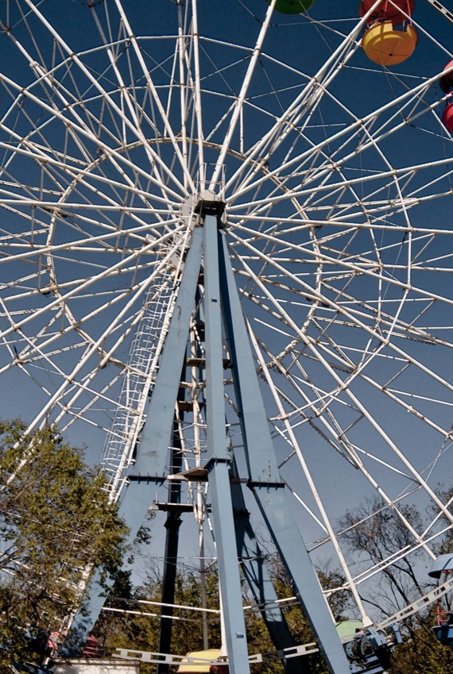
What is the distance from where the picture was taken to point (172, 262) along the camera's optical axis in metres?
20.1

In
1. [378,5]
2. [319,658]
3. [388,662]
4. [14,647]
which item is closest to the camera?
[14,647]

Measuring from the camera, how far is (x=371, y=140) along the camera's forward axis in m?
20.1

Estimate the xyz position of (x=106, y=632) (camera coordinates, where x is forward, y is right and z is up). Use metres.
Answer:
(26.74, -3.76, -9.22)

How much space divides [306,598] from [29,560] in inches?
233

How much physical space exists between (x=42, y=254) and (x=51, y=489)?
5.51m

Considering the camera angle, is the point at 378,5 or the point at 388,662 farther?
the point at 378,5

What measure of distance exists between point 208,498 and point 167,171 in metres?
7.13

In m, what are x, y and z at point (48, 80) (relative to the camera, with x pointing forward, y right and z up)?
(18.14, -3.57, 5.11)

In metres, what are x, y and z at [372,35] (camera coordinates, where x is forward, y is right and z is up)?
(20.03, 3.24, 6.66)

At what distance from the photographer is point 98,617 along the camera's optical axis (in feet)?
52.4

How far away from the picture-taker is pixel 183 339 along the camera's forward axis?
1825 cm

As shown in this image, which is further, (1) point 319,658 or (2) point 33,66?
(1) point 319,658

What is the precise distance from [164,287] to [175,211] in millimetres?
2097

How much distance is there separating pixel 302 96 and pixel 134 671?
503 inches

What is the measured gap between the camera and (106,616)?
26.0 m

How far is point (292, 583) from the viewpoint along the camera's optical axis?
17071 mm

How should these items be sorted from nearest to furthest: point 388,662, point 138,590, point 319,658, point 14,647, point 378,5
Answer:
point 14,647, point 388,662, point 378,5, point 319,658, point 138,590

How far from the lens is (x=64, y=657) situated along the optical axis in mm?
15487

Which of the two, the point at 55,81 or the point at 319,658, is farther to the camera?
the point at 319,658

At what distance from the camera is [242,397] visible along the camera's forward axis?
17.9 meters

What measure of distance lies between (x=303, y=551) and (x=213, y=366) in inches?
162

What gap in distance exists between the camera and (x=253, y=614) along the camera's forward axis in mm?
37019
